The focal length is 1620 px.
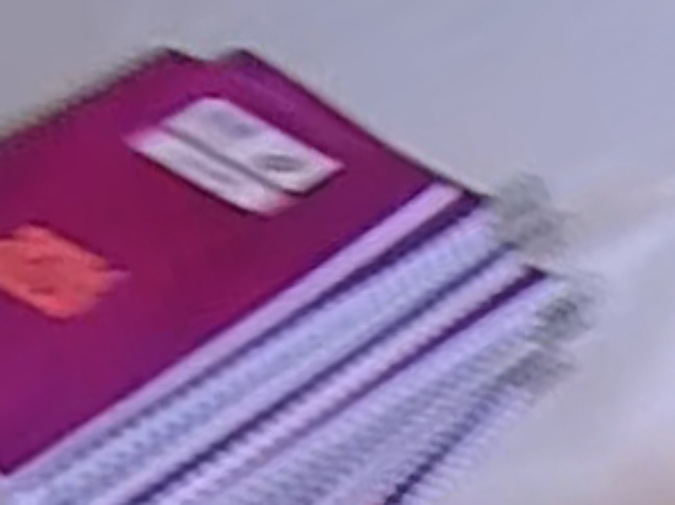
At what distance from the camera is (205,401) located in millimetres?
533

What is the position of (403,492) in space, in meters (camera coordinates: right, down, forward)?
(0.024, 0.088, 0.594)

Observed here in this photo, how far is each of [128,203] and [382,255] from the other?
0.10 m

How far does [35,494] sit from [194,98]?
0.682ft

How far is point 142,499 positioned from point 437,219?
0.15 metres

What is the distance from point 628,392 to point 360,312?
0.14m

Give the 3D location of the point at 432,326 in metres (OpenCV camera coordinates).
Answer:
(0.035, 0.027, 0.587)

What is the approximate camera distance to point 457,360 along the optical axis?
0.60 meters

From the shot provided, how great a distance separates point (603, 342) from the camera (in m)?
0.67

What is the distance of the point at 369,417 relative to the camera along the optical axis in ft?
1.89

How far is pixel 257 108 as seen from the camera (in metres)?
0.66

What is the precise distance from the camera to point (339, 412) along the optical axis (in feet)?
1.86

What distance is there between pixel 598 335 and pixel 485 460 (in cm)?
8.1

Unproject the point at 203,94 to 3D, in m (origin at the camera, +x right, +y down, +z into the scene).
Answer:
(-0.053, -0.063, 0.658)

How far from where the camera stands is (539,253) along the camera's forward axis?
60.9 centimetres

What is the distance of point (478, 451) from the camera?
61.9cm

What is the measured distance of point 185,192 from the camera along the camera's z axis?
60.8 centimetres
